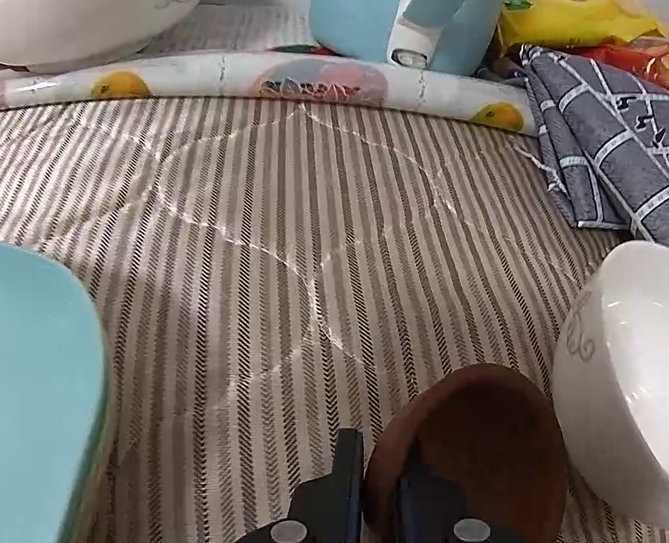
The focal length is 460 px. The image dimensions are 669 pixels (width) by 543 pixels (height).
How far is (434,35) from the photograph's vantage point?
0.907ft

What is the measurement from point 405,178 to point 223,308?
0.418ft

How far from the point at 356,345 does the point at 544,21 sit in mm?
334

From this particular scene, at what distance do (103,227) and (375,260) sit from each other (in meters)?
0.127

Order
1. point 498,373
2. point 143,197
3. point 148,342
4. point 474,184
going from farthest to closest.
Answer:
point 474,184
point 143,197
point 148,342
point 498,373

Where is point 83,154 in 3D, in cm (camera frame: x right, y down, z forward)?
(-13.8, -6.7, 21.9)

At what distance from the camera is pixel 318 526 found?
75 millimetres

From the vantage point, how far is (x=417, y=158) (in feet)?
0.862

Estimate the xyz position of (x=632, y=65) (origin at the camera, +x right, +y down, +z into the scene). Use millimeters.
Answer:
(257, -194, 315)

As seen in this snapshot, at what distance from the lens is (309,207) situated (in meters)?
0.220

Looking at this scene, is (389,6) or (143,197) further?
(389,6)

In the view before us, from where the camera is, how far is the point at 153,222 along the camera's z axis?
0.648 ft

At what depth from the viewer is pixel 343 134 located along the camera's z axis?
10.38 inches

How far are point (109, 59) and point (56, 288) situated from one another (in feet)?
0.678

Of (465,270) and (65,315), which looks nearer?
(65,315)

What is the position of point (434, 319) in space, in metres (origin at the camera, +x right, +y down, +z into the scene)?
(0.043, 0.020, 0.192)

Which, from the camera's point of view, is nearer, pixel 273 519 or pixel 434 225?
pixel 273 519

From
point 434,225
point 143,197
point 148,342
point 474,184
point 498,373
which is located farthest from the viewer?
point 474,184

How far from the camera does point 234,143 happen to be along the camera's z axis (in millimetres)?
241

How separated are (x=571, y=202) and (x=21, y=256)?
0.291 metres

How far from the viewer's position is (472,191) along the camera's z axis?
0.255m

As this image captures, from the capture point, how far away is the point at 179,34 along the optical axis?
0.321 meters

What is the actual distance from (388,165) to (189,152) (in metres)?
0.109
